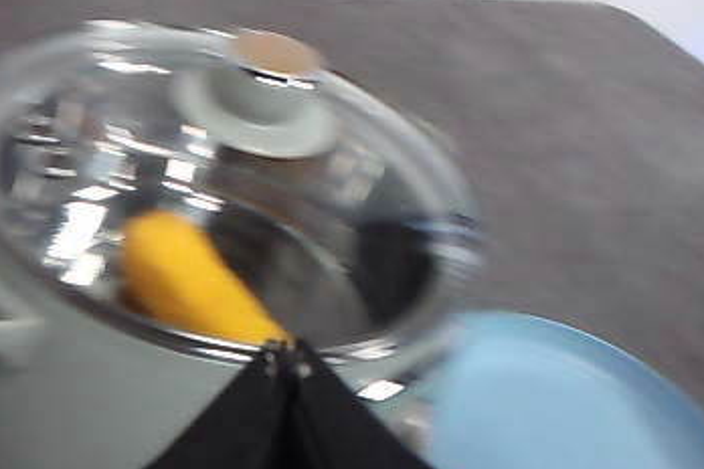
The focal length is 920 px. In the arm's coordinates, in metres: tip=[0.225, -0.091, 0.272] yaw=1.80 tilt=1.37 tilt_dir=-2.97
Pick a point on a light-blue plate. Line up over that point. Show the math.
Light-blue plate: at (561, 431)
Going straight down, the gripper lands: below the image
Offset right in the image ≈ 0.232 m
Offset up in the image ≈ 0.267 m
Image right, in the arm's axes = (cos(yaw), sin(yaw)) = (cos(1.80), sin(1.80)) = (-0.227, 0.974)
Image up, in the arm's axes = (-sin(yaw), cos(yaw)) = (-0.974, -0.227)
Move = offset right * image right + offset up * image up = 0.232 * (-0.227, 0.974) + 0.267 * (-0.974, -0.227) = (-0.313, 0.165) m
Target = tip + move = (0.225, -0.091) + (-0.313, 0.165) = (-0.088, 0.074) m
Length of the move = sqrt((-0.313)^2 + 0.165^2) = 0.354 m
Already lined up (within 0.02 m)? 0.354 >= 0.02, so no
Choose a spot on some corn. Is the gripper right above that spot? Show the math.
Corn: at (179, 275)
Going straight down, the gripper lands: below the image
Offset right in the image ≈ -0.003 m
Offset up in the image ≈ 0.234 m
Image right, in the arm's axes = (cos(yaw), sin(yaw)) = (cos(1.80), sin(1.80)) = (-0.227, 0.974)
Image up, in the arm's axes = (-sin(yaw), cos(yaw)) = (-0.974, -0.227)
Move = offset right * image right + offset up * image up = -0.003 * (-0.227, 0.974) + 0.234 * (-0.974, -0.227) = (-0.227, -0.056) m
Target = tip + move = (0.225, -0.091) + (-0.227, -0.056) = (-0.002, -0.147) m
Length of the move = sqrt((-0.227)^2 + (-0.056)^2) = 0.234 m
Lined up (within 0.02 m)? 0.234 >= 0.02, so no
